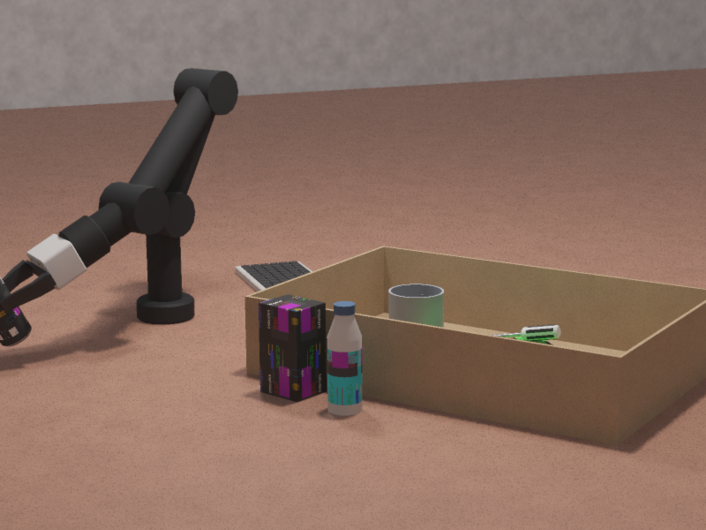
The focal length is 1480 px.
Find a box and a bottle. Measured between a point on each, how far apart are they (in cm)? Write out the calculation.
Box: pixel (292, 347), depth ≈ 210.0 cm
Bottle: pixel (344, 361), depth ≈ 204.0 cm
Difference across the image ≈ 7.6 cm
Depth difference = 210.0 - 204.0 = 6.0 cm
Total distance = √(difference across the image² + depth difference²) = √(7.6² + 6.0²) = 9.7 cm
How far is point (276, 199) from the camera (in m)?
3.603
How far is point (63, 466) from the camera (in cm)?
187.4
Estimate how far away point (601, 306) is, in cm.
234.7
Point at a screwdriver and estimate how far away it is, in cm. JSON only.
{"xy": [537, 333], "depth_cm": 227.6}
